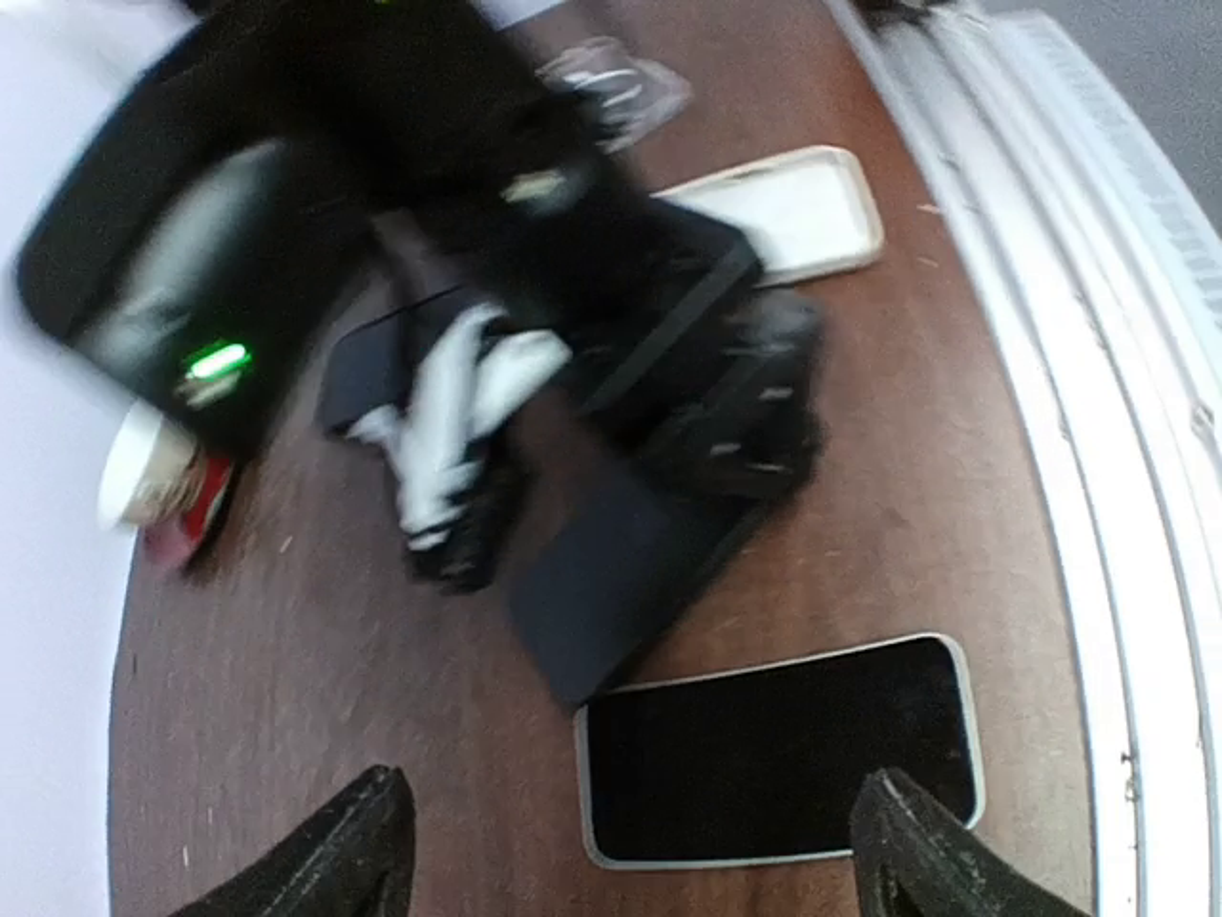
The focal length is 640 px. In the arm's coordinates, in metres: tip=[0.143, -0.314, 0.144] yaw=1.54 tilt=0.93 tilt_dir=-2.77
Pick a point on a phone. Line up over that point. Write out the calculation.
Phone: pixel (732, 768)
Where the gripper would land: (810, 767)
Offset right in the image ≈ -0.029 m
Offset up in the image ≈ 0.000 m
Image right, in the arm's axes = (cos(yaw), sin(yaw)) = (cos(1.54), sin(1.54)) = (0.031, 1.000)
Image up, in the arm's axes = (-sin(yaw), cos(yaw)) = (-1.000, 0.031)
Move = offset right × image right + offset up × image up = -0.029 × (0.031, 1.000) + 0.000 × (-1.000, 0.031) = (-0.001, -0.029) m
New position = tip + move = (0.143, -0.314) + (-0.001, -0.029) = (0.142, -0.343) m
Length of the move = √((-0.001)² + (-0.029)²) = 0.029 m
Lined up already (within 0.02 m)? 0.029 ≥ 0.02, so no
